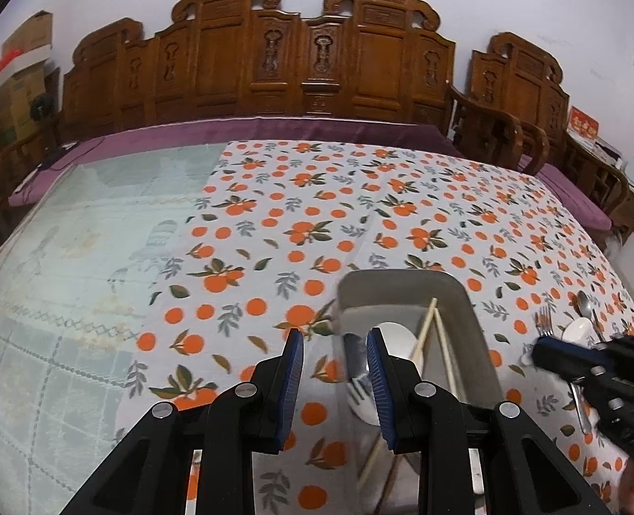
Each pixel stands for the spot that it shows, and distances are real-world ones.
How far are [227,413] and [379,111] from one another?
50.00 inches

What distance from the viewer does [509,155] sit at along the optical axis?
0.65 metres

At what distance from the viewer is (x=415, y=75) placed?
100.7cm

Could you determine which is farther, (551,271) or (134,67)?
(134,67)

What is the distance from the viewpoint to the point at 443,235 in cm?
37.7

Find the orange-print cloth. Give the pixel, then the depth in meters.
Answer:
(318, 212), 0.398 meters

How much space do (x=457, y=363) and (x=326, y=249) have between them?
19.9cm

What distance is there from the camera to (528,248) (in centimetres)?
37.4

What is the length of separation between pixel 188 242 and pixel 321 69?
1047mm

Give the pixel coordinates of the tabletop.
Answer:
(84, 248)

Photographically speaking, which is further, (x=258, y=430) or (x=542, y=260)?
(x=542, y=260)

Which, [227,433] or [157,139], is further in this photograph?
[157,139]

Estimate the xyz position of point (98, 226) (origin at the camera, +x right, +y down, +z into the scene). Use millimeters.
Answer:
(-372, -55, 370)

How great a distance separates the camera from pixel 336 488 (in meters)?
0.16

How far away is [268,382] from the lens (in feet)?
0.28

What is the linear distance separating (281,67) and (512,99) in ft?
3.74

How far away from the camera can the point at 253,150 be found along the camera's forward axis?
21.63 inches

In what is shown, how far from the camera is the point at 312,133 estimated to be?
935 millimetres

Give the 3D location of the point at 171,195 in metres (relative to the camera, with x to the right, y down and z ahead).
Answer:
(-0.249, -0.106, 0.428)
